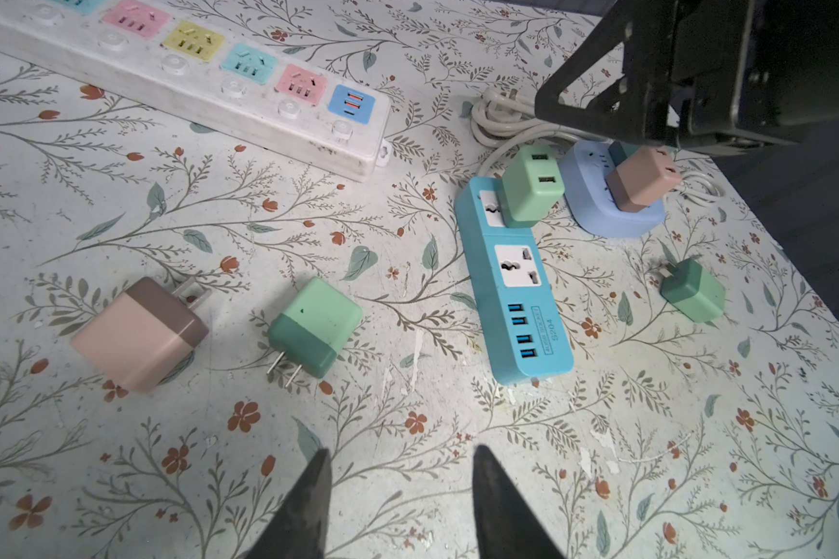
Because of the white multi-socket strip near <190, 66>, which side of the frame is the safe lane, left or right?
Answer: right
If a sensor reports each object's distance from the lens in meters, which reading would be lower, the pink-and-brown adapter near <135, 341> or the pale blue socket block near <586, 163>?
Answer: the pink-and-brown adapter
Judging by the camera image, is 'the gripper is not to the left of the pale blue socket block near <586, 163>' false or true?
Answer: false
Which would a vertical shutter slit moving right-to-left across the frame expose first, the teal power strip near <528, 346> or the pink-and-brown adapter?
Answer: the teal power strip
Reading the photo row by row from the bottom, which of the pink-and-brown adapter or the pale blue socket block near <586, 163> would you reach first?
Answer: the pink-and-brown adapter
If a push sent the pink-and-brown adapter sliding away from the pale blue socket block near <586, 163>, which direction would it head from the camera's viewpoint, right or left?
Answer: left
